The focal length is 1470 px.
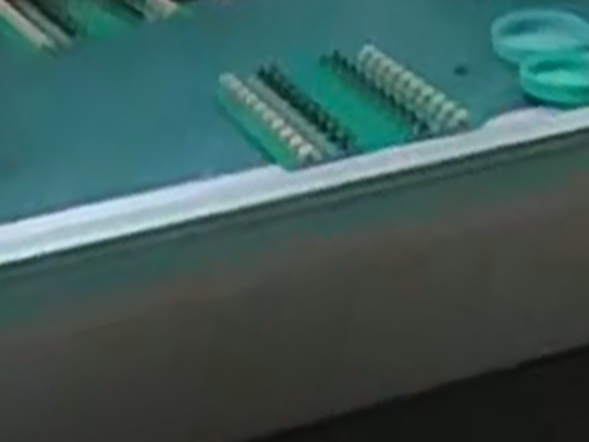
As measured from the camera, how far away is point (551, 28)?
103.5 centimetres

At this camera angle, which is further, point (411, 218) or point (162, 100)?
point (162, 100)

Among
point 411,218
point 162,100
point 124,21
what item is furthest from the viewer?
point 124,21

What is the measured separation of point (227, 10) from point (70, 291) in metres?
0.398

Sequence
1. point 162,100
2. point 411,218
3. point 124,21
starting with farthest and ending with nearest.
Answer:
point 124,21, point 162,100, point 411,218

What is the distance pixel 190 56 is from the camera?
103.8 centimetres

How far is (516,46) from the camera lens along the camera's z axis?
102.6 cm

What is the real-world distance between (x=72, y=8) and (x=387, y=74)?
276 mm

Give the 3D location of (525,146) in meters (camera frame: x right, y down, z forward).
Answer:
(0.143, -0.046, 0.912)

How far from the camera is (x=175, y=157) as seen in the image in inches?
37.39

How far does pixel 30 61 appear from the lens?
1070mm

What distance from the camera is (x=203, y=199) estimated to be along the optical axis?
0.846m

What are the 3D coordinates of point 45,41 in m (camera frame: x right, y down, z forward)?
(-0.187, -0.135, 1.103)

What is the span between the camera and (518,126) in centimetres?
92.5

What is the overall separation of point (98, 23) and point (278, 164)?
263 mm

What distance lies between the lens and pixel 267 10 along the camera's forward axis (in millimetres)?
1168

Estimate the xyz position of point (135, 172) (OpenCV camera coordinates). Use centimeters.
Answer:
(-10.3, -3.2, 95.6)

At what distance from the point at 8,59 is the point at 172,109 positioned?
160 millimetres

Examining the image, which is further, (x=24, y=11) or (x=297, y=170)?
(x=24, y=11)

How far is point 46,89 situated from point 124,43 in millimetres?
69

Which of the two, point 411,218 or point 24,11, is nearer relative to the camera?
point 411,218

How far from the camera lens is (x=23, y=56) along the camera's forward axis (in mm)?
1078

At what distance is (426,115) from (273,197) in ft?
0.457
